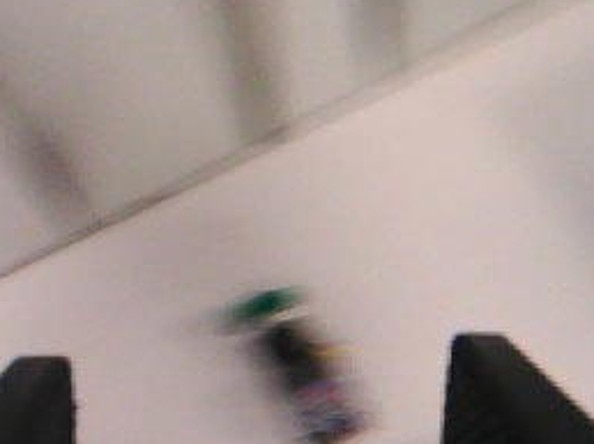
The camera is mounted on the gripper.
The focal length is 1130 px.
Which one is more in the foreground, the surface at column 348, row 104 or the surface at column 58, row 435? surface at column 58, row 435
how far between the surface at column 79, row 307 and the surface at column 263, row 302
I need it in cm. 11.1
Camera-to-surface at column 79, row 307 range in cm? 61.9
